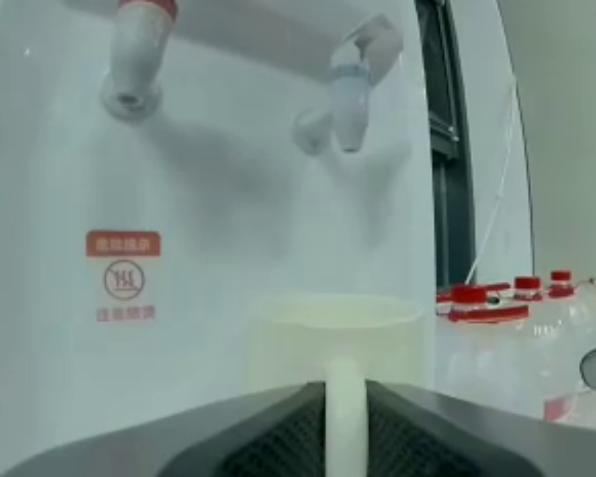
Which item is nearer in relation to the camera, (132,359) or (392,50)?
(132,359)

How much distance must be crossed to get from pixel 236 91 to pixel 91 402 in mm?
173

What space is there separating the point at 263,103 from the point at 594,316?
3.695ft

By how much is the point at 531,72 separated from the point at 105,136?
4.175 ft

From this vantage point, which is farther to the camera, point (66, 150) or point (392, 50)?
point (392, 50)

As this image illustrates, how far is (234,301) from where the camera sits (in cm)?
15.9

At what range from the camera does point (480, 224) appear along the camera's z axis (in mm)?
1081

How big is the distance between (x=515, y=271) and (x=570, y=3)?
1.00 m

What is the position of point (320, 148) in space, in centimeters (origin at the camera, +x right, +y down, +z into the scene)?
(1.4, -5.8, 19.4)

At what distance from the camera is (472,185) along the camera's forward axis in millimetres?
1100

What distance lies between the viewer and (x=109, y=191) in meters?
0.13

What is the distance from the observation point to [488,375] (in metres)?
0.39

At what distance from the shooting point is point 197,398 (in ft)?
0.47

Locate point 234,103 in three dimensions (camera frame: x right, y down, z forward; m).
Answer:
(-0.037, -0.075, 0.166)

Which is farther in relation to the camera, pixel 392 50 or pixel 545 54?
pixel 545 54

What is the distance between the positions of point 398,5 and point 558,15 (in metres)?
1.13

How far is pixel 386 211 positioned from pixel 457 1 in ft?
4.80

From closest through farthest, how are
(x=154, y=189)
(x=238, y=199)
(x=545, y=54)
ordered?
1. (x=154, y=189)
2. (x=238, y=199)
3. (x=545, y=54)

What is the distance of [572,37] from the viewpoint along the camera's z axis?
2.236ft

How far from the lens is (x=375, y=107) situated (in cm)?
20.8

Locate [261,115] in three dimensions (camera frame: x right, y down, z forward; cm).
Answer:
(-2.2, -7.1, 17.4)

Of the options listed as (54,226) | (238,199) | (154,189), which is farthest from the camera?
(238,199)

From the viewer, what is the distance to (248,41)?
168mm
